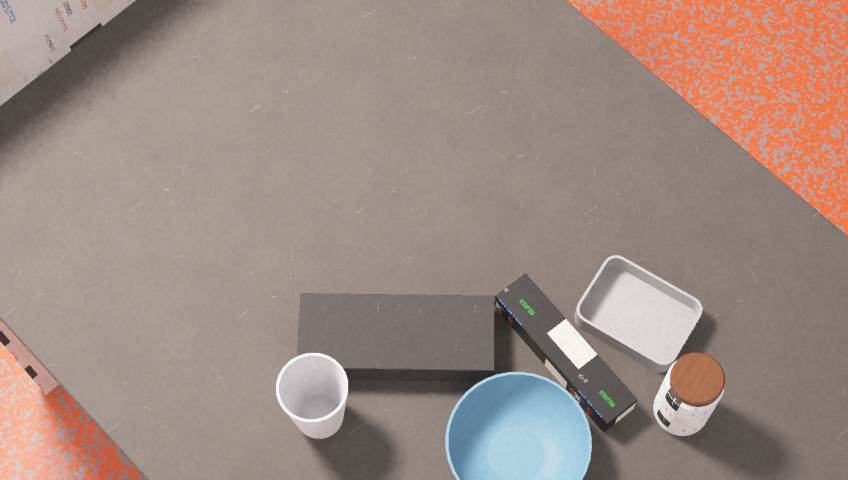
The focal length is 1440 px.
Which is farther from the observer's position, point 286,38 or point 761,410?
point 286,38

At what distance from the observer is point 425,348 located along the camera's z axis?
1633mm

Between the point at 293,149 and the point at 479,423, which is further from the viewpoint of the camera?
the point at 293,149

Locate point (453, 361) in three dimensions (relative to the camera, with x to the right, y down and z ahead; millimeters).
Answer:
(33, 137, 1626)

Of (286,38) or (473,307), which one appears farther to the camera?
(286,38)

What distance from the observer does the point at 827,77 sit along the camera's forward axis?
273.9 centimetres

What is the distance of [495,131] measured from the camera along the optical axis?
1.789 metres

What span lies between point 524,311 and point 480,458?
175mm

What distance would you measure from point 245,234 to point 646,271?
0.480m

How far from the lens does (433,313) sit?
1.649 m

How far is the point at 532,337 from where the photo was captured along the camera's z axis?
1643 mm

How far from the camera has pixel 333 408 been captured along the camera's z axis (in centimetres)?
164.7

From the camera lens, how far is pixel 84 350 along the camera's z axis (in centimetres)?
168.1

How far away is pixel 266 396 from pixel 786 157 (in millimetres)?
1368

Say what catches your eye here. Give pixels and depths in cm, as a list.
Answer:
- tray (637, 313): 169.0 cm
- bowl (518, 431): 163.4 cm

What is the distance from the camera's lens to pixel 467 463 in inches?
63.30

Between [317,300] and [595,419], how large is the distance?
1.129ft

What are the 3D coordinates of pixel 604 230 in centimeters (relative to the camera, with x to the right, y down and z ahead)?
(21.7, -1.1, 173.5)
